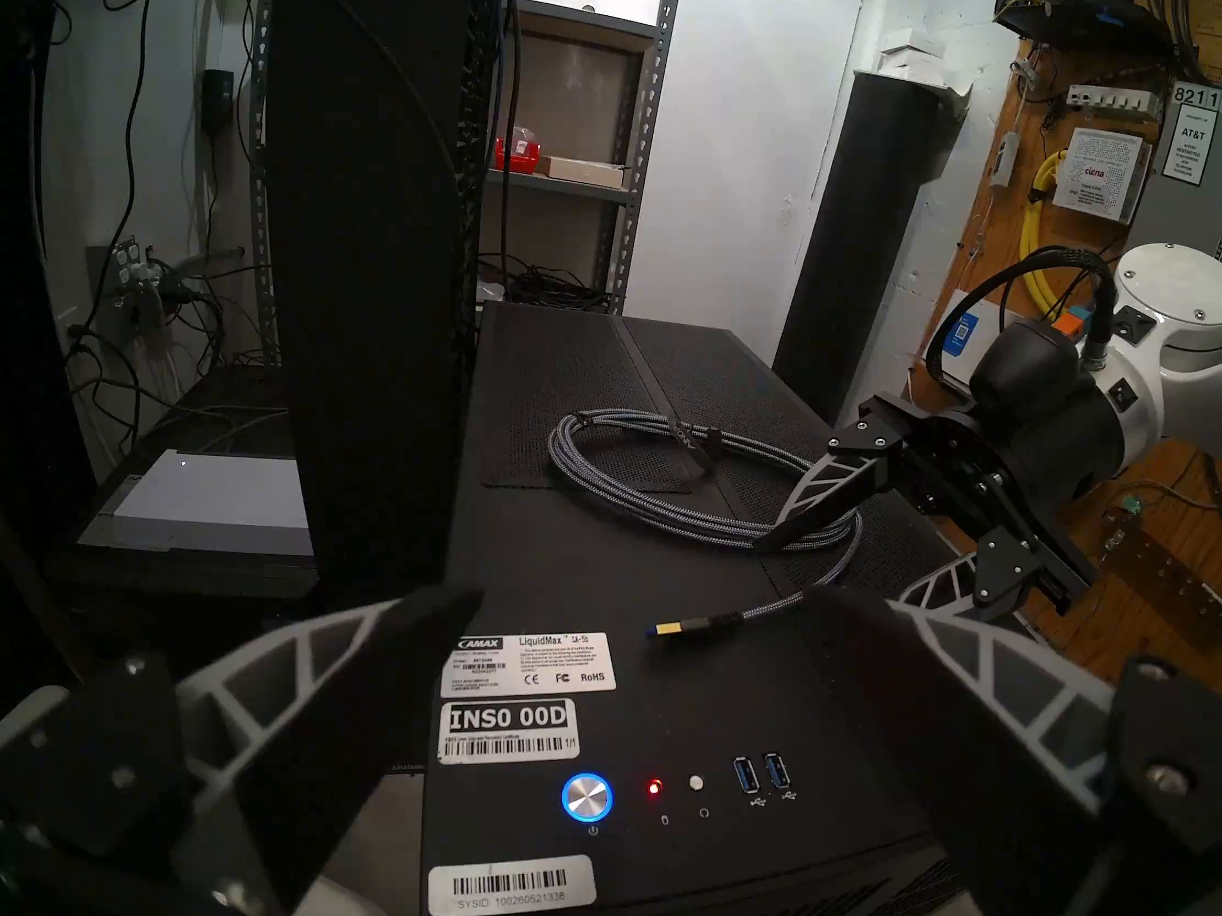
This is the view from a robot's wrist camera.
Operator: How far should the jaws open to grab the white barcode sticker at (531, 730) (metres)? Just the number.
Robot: 0.023
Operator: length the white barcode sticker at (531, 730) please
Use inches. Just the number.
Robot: 2.0
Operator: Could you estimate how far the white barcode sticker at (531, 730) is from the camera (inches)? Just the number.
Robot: 7.7
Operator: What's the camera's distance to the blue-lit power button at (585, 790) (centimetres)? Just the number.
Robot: 17.9
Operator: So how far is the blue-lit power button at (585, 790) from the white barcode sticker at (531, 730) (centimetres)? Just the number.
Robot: 3.1
